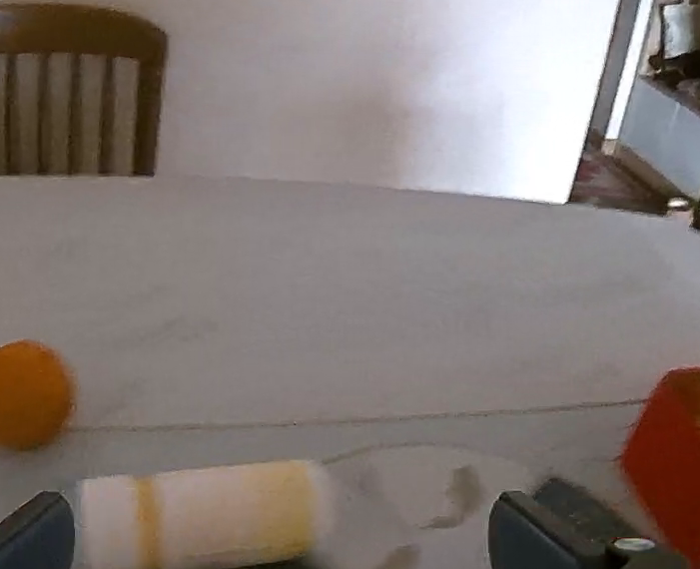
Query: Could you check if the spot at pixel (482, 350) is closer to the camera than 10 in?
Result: no
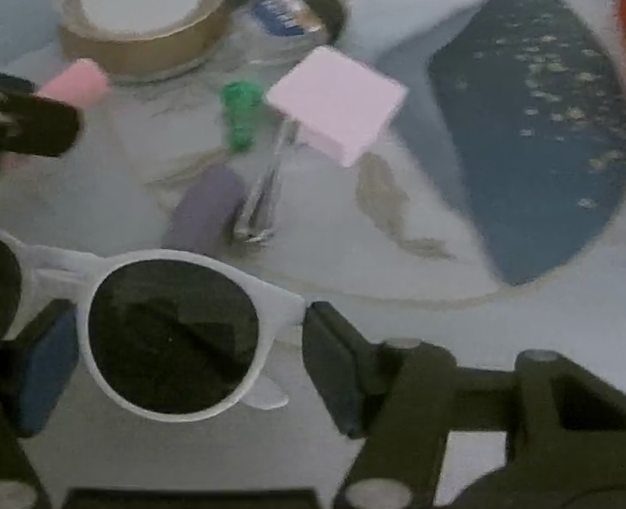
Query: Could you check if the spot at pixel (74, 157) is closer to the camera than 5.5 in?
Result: no
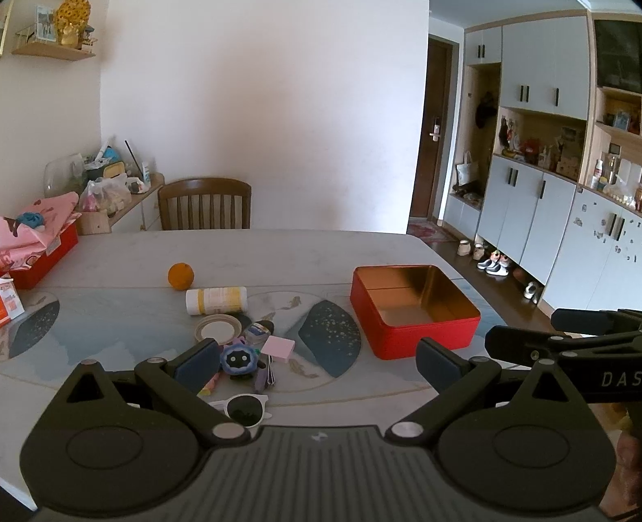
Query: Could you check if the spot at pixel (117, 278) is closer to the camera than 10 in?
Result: no
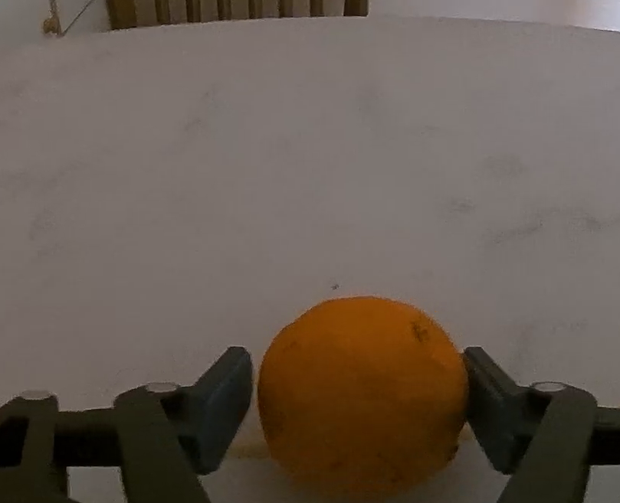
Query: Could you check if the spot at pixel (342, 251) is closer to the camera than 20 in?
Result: yes
